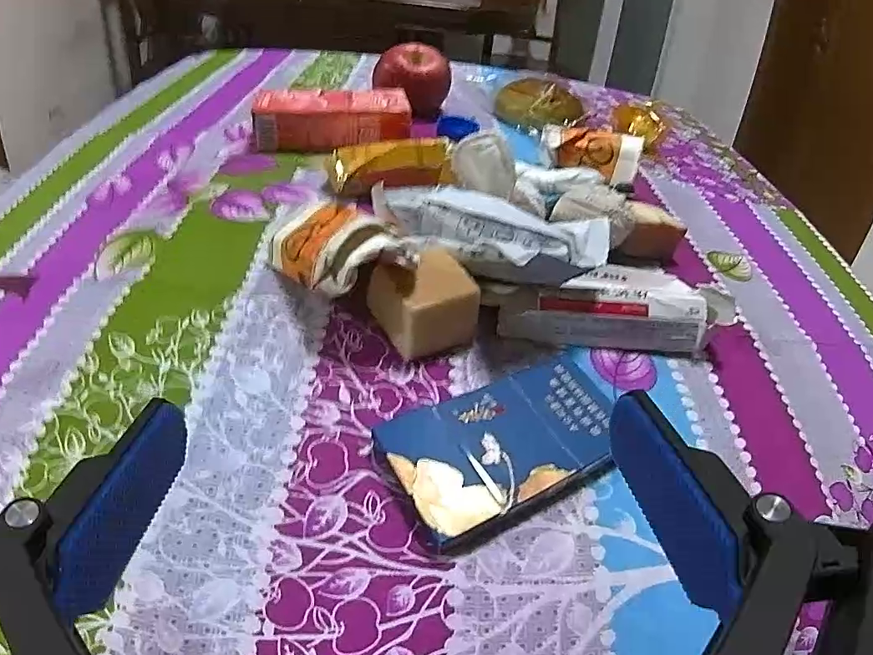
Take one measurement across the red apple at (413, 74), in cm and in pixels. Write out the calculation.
Actual size ≈ 7.8 cm
Edge pixels: (384, 52), (446, 99)
Size in the image = √((446 − 384)² + (99 − 52)²) = 78 px
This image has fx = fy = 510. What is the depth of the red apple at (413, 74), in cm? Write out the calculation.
Depth = focal length × actual size ÷ size in the image = 510 × 7.8 ÷ 78 = 51.0 cm
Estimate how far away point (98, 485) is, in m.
0.07
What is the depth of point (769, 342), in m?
0.26
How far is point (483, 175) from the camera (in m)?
0.28
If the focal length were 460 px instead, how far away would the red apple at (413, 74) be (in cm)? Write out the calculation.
Depth = focal length × actual size ÷ size in the image = 460 × 7.8 ÷ 78 = 46.0 cm
